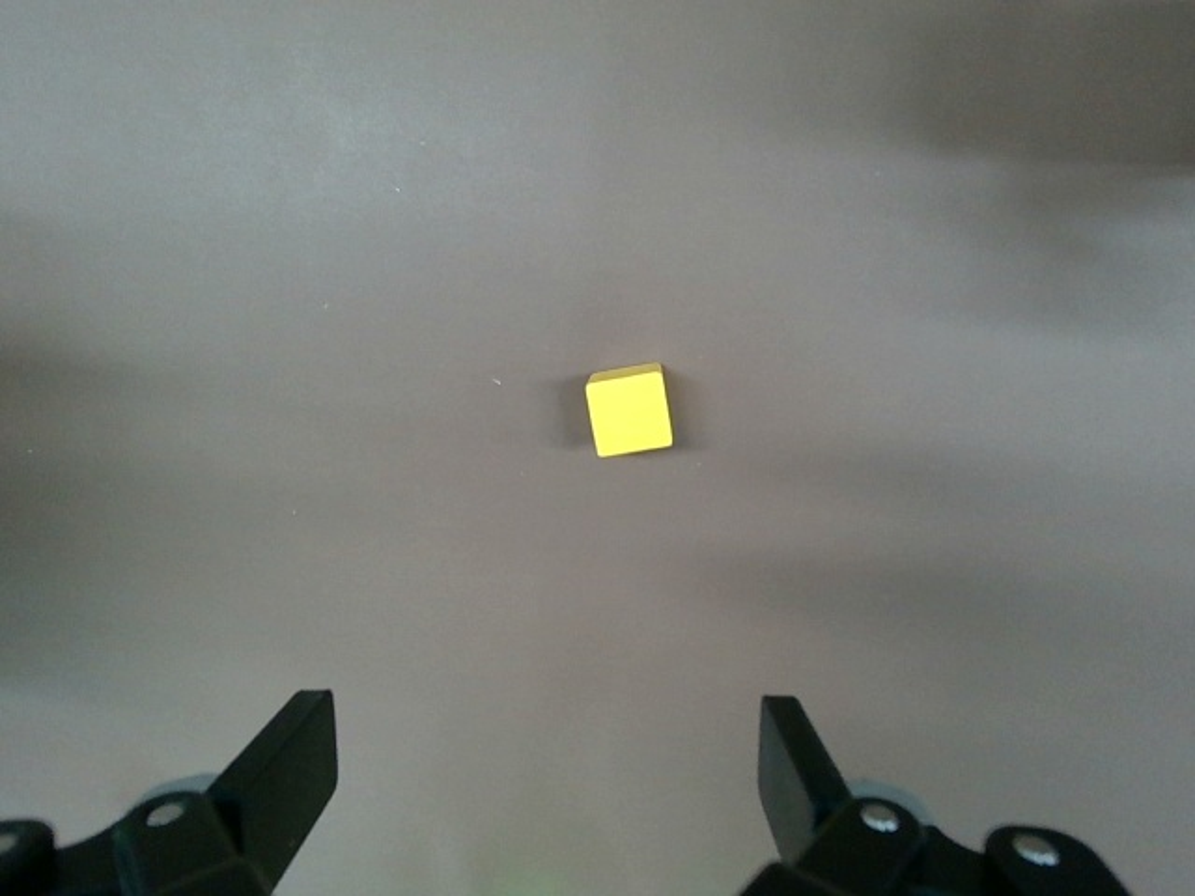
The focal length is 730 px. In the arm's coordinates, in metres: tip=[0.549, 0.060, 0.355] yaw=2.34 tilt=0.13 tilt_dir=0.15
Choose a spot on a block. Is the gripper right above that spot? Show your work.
Block: pixel (628, 400)
Spot straight below the gripper: (615, 440)
Error right in the picture ≈ 0.009 m
Error up in the picture ≈ 0.026 m
Picture right, in the arm's axes = (cos(yaw), sin(yaw)) = (cos(2.34), sin(2.34)) = (-0.696, 0.718)
Picture up, in the arm's axes = (-sin(yaw), cos(yaw)) = (-0.718, -0.696)
Move = error right · picture right + error up · picture up = 0.009 · (-0.696, 0.718) + 0.026 · (-0.718, -0.696) = (-0.025, -0.012) m
New position = tip + move = (0.549, 0.060) + (-0.025, -0.012) = (0.524, 0.048) m
Distance to move = √((-0.025)² + (-0.012)²) = 0.028 m
Lined up (within 0.02 m)? 0.028 ≥ 0.02, so no
